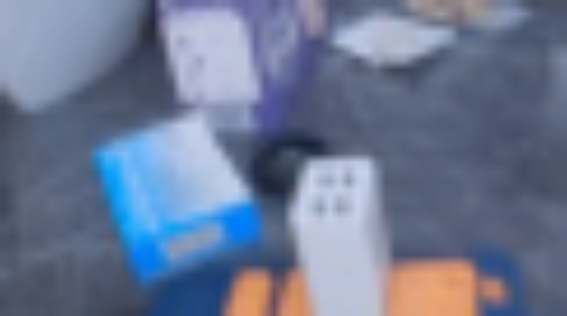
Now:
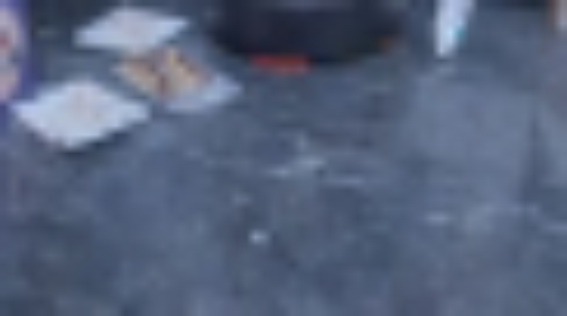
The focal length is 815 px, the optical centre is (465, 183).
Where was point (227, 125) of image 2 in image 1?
[530, 39]
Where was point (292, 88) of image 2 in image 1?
out of view
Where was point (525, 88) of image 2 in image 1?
out of view
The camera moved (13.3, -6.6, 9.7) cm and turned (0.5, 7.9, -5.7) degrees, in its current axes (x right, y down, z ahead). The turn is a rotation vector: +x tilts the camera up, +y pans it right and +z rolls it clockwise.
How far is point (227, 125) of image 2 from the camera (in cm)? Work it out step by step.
Match in image 1: (530, 39)
Lens distortion: too large to triangulate
Depth by eye ≈ 52.5 cm
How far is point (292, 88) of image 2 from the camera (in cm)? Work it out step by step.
Match in image 1: out of view, so can't triangulate
Depth by eye ≈ 57.0 cm
